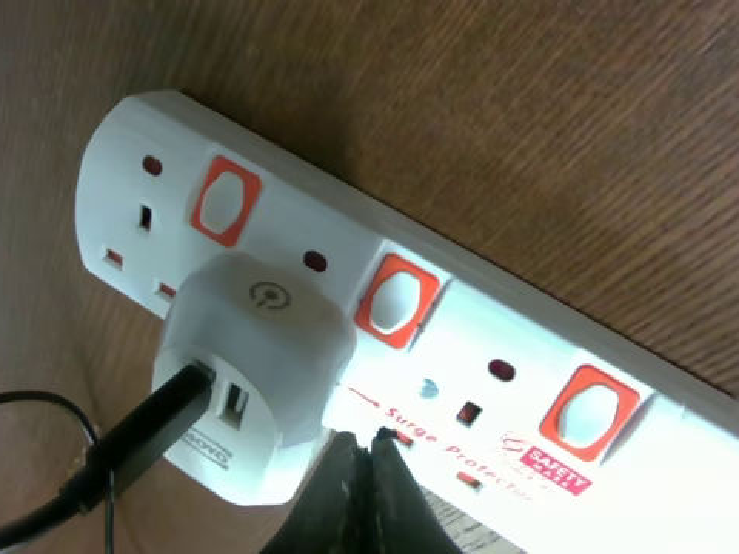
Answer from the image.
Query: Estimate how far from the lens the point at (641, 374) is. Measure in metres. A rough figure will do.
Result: 0.12 m
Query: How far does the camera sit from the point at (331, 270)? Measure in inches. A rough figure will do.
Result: 5 in
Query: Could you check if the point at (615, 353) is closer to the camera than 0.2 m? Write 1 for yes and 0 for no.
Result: 1
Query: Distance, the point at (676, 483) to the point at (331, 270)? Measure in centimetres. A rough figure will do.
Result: 10 cm
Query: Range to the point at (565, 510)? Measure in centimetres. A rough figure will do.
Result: 14 cm
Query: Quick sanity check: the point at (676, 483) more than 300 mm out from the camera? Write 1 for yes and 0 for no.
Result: 0
